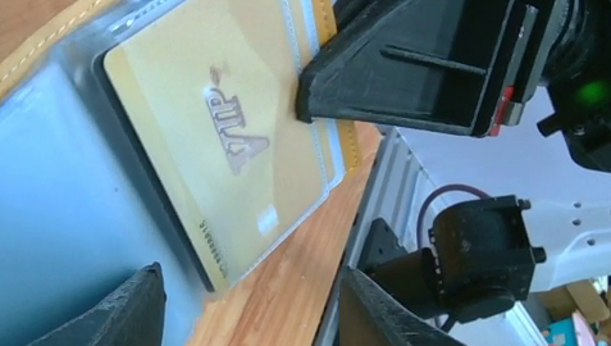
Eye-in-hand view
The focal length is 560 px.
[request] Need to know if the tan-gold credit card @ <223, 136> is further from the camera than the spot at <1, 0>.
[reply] No
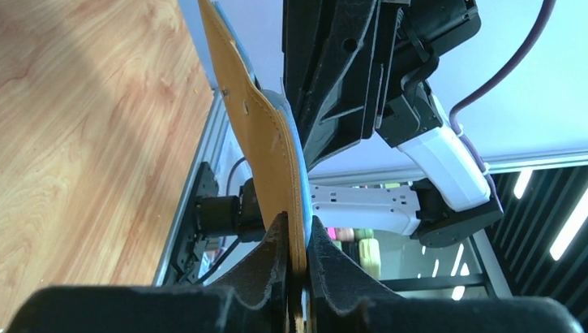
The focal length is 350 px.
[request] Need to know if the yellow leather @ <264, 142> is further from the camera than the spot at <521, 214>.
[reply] No
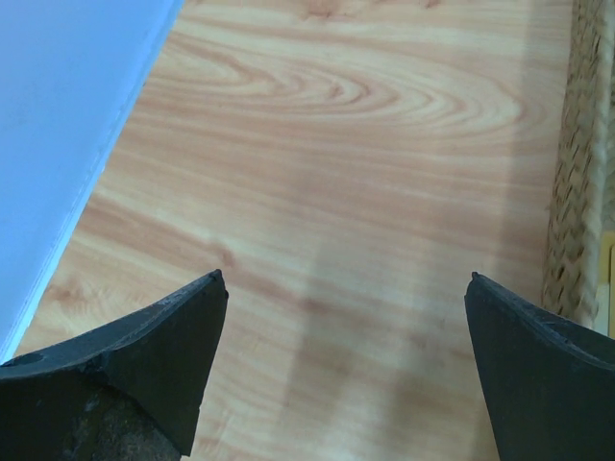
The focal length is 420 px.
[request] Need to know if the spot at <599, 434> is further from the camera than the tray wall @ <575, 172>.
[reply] No
